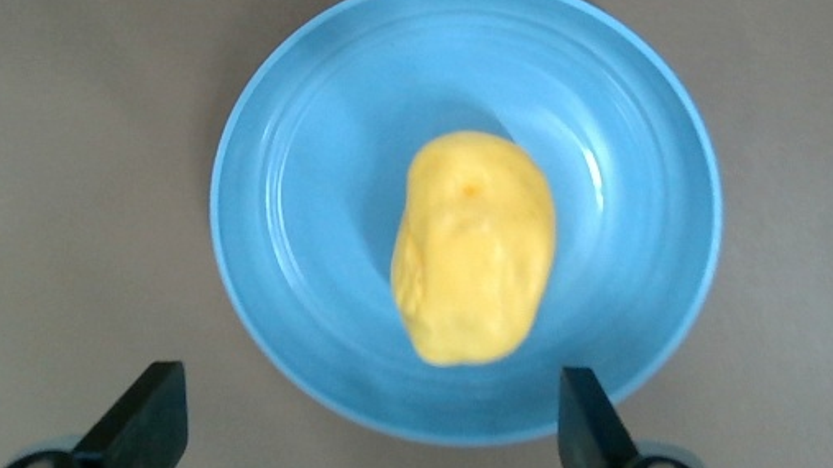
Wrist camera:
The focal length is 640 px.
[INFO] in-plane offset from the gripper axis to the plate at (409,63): 0.8 cm to the right; 8.3 cm up
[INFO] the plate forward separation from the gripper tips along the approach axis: 9.4 cm
